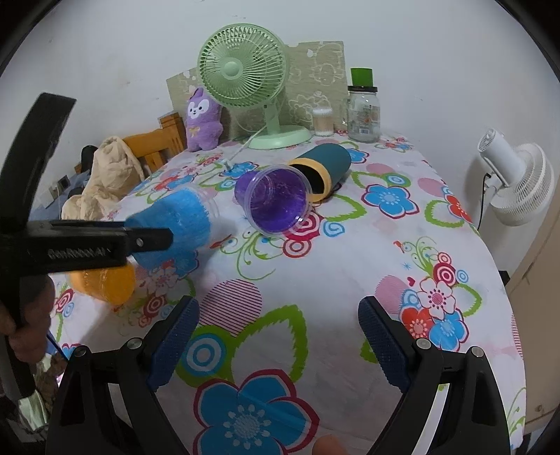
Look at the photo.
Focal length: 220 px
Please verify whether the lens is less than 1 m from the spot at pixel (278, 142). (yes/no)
Yes
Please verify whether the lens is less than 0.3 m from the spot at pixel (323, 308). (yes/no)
Yes
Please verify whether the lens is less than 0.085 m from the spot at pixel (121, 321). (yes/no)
No
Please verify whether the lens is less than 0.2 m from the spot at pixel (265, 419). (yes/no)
Yes
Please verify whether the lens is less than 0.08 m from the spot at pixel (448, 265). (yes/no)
No
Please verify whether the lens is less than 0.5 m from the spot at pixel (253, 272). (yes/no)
Yes
